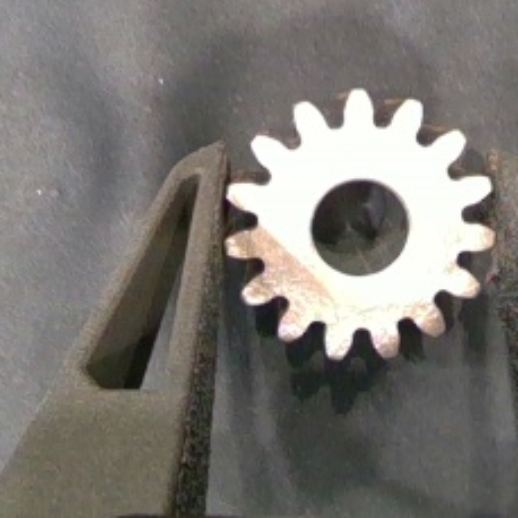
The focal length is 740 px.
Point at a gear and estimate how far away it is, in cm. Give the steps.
Pixel: (360, 152)
Opposite edges: (353, 91), (363, 328)
Apparent size = sqrt((363 - 353)^2 + (328 - 91)^2) = 237 px
Actual size: about 3.8 cm
Depth = focal length * actual size / apparent size = 740 * 3.8 / 237 = 11.9 cm
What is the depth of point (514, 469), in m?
0.148
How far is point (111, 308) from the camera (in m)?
0.088
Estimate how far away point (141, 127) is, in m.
0.137
